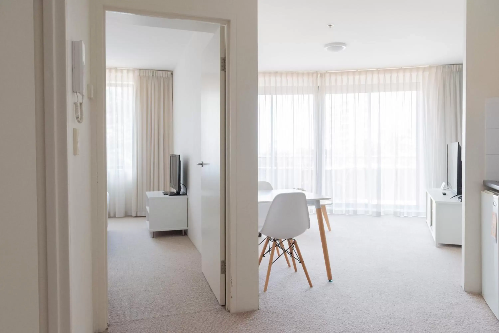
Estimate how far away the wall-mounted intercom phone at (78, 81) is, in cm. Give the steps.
Opposite edges: (78, 40), (77, 122)
Real span across the view ≈ 36.3 cm
Span in pixels = √((78 - 77)² + (122 - 40)²) = 82 px
Focal length ≈ 350 px
Depth = focal length × real span / span in pixels = 350 × 36.3 / 82 = 154.9 cm
